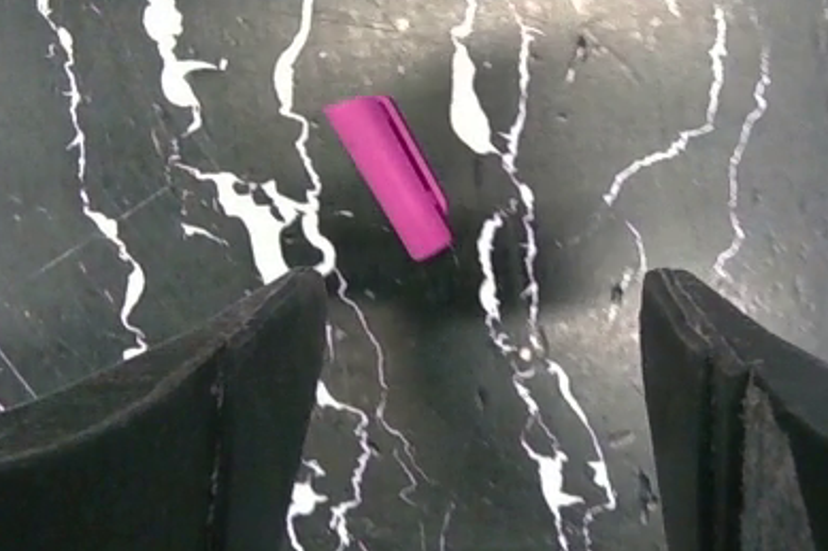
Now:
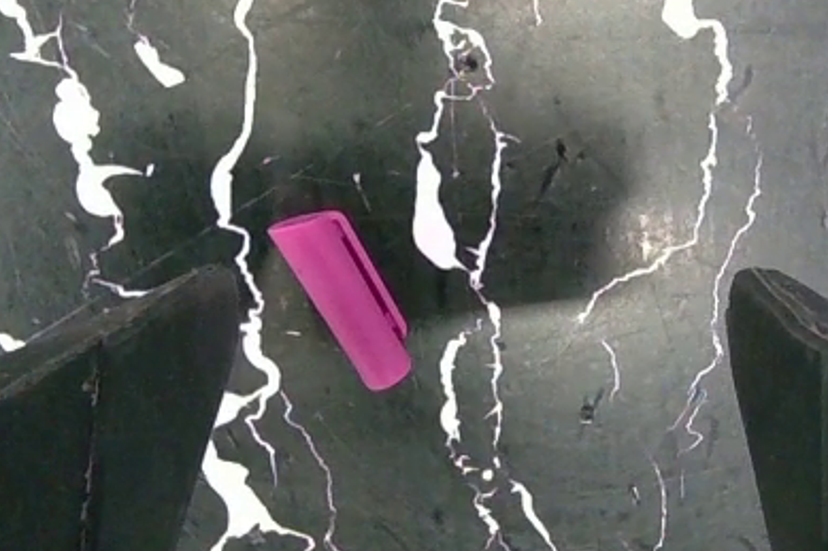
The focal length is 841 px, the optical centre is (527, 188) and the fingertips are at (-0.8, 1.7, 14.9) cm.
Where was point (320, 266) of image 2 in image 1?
[370, 149]
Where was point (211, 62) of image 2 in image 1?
out of view
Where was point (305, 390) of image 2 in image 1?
[357, 267]
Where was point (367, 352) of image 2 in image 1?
[411, 222]
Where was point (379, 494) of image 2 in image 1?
[426, 371]
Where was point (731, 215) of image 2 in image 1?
[742, 102]
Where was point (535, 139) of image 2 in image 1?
[558, 32]
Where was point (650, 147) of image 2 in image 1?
[662, 39]
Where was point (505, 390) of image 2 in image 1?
[539, 270]
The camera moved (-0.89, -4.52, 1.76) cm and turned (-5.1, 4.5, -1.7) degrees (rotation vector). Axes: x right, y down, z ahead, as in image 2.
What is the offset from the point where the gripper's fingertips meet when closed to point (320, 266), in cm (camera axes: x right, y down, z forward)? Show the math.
In image 1: (370, 149)
Lens distortion: small
With the camera's turn undone = (370, 149) rotated by (5.1, -4.5, 1.7) degrees = (301, 66)
Shift in y = 66 - 266 = -200 px
Pixels from centre = 66 - 188 = -122 px
Depth = (focal length · move down - pixels from centre · move ahead) / shift = (841 · (-4.52) - (-122) · 1.76) / (-200) = (-3801.32 - (-214.72)) / (-200) = -3586.6 / (-200) = 17.9 cm
Right of the camera = (x - centre x) · depth / focal length = (320 - 527) · 17.9 / 841 = -4.4 cm
Down from the camera = (y - centre y) · depth / focal length = (266 - 188) · 17.9 / 841 = 1.7 cm
From the fingertips = (right, down, depth) - fingertips = (-4.4, 1.7, 17.9) - (-0.8, 1.7, 14.9) = (-3.6, 0.0, 3.0) cm
Between the fingers? no
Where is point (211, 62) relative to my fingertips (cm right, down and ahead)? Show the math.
In image 1: out of view, so can't triangulate
Depth by eye ≈ 16.9 cm
Right of the camera = (x - centre x) · depth / focal length = (211 - 527) · 16.9 / 841 = -6.4 cm
Down from the camera = (y - centre y) · depth / focal length = (62 - 188) · 16.9 / 841 = -2.5 cm
From the fingertips = (right, down, depth) - fingertips = (-6.4, -2.5, 16.9) - (-0.8, 1.7, 14.9) = (-5.6, -4.2, 2.0) cm
Between the fingers? no
